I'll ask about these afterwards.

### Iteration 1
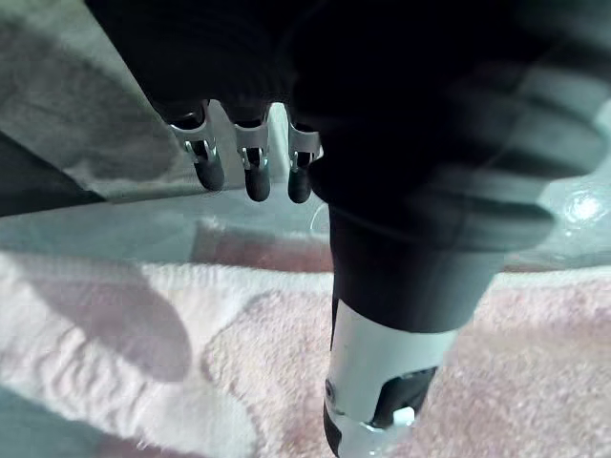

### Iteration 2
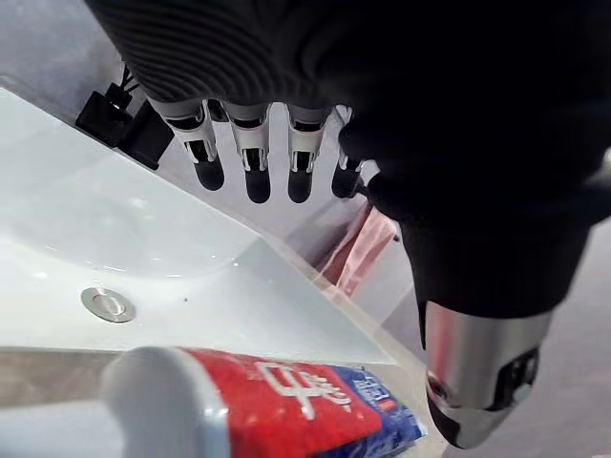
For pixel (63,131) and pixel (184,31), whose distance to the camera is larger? pixel (63,131)
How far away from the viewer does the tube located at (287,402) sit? 73 millimetres
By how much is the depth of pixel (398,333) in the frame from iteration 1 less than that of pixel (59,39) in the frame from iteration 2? 241 millimetres
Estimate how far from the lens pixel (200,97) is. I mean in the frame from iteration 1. 86 millimetres
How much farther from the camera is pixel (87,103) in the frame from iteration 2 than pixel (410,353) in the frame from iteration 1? 269 millimetres
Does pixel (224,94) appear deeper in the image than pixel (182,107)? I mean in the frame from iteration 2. no
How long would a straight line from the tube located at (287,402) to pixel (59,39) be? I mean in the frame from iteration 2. 447 millimetres
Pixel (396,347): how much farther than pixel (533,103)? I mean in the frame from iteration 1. 26 millimetres
